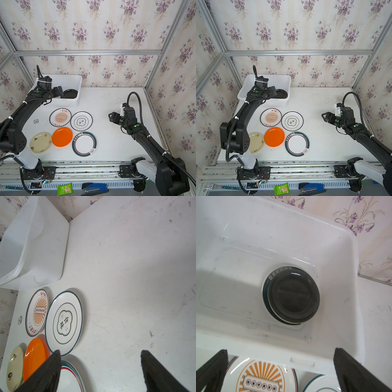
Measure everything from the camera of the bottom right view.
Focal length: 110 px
Along the gripper's own axes, the bin at column 339, row 255 is offset from the fingertips by 0.16 m to the right, 0.04 m up and 0.25 m forward.
Distance from the claw tips to the teal-rimmed plate at column 276, row 273 is estimated at 0.28 m.
Distance from the claw tips to the black plate at column 294, row 296 is estimated at 0.23 m.
